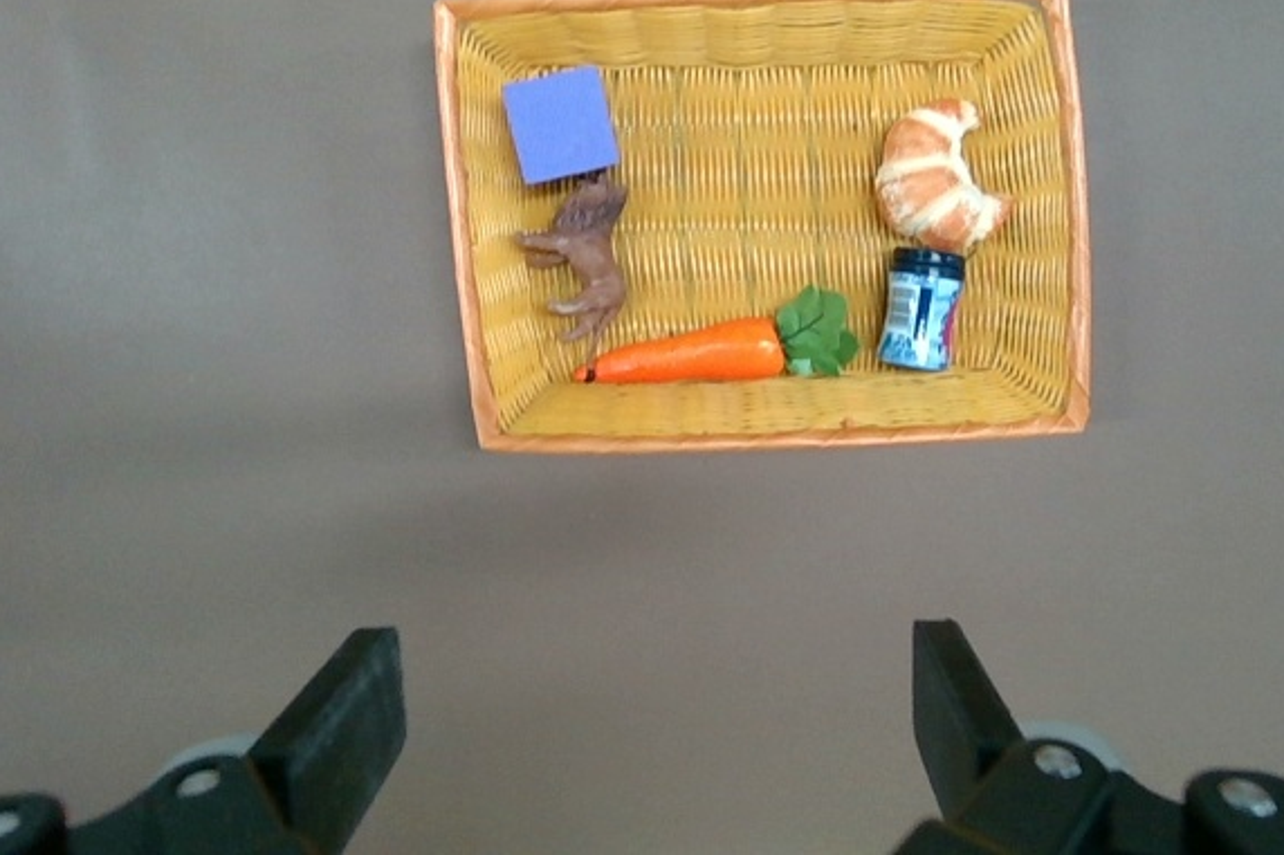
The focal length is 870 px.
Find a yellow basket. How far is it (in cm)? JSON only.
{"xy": [1071, 207], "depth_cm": 54.8}
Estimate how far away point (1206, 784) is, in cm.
9.9
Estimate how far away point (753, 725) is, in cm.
61.6
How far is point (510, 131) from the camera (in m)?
0.574
